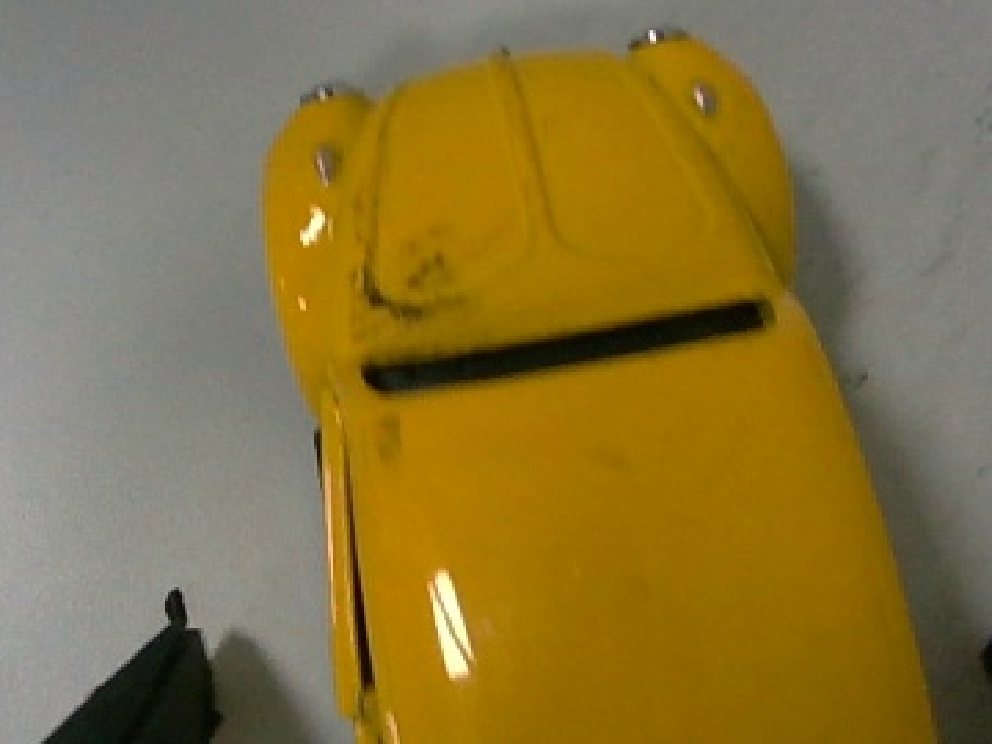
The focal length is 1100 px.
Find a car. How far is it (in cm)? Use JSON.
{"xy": [604, 604], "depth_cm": 7.9}
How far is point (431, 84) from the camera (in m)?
0.096
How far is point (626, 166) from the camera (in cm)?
9.1
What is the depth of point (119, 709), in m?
0.084
